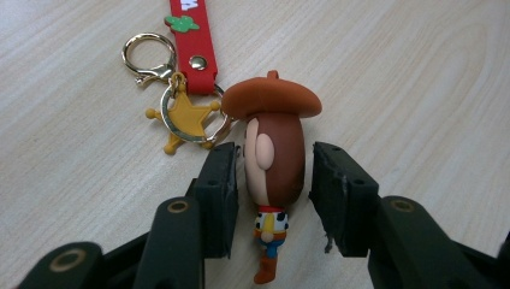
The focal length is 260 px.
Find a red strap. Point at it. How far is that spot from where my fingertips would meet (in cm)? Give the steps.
Where the fingertips would meet: pixel (277, 161), depth ≈ 11.4 cm
Red strap: pixel (194, 41), depth ≈ 11.8 cm
Ahead = object depth − fingertip depth = 11.8 − 11.4 = 0.4 cm
Right of the fingertips ≈ -3.7 cm
Down from the fingertips ≈ -5.4 cm
Straight-line distance = √(ahead² + right² + down²) = √(0.4² + (-3.7)² + (-5.4)²) = 6.6 cm
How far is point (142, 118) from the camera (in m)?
0.114
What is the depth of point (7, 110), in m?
0.110
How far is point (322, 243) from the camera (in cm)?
11.0
